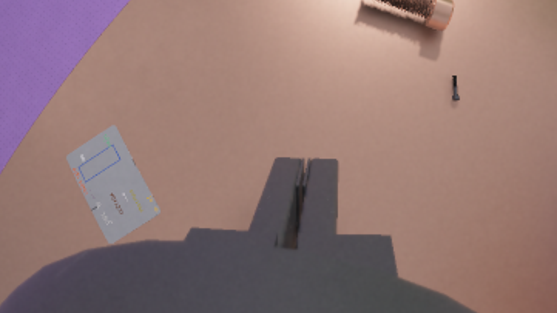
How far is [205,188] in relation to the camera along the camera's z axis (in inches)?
14.59

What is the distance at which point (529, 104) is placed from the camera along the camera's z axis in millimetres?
379

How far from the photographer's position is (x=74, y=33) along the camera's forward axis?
137.0 cm

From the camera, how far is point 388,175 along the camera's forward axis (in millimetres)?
371

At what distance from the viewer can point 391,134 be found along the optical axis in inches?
14.80

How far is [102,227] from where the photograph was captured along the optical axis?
365 millimetres

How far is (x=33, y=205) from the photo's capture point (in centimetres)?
36.9

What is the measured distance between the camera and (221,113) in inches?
14.98
